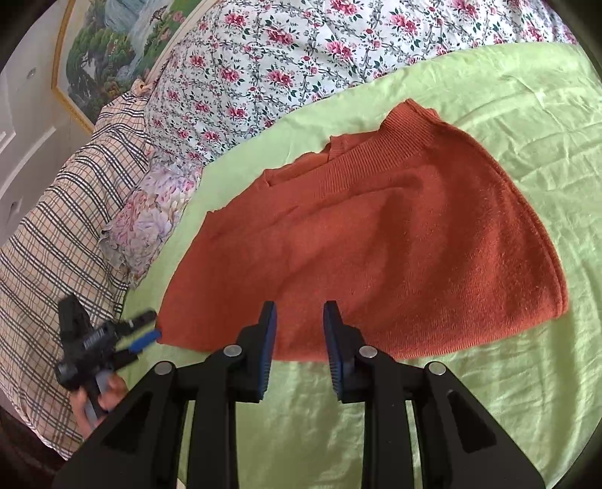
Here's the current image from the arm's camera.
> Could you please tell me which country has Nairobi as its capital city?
Kenya
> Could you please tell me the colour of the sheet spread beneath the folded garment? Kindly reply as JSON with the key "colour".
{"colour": "light green"}
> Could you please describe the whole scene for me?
A folded rust-orange knitted garment lies on a light green sheet, with floral and plaid fabrics behind it. Black gripper jaws reach in from the bottom of the view, and a hand is partly visible beside another black device at the left. A framed picture hangs on the pale wall in the background.
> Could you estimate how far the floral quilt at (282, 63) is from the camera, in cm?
37.3 centimeters, roughly.
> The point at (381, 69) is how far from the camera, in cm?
That's 32.8 centimeters.
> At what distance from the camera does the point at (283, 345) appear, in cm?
Somewhere near 19.4 centimeters.
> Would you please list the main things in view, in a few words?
Folded garment, bed sheet, floral and plaid fabrics, framed picture, grippers, part of a hand
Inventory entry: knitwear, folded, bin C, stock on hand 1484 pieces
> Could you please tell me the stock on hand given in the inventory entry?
1484 pieces
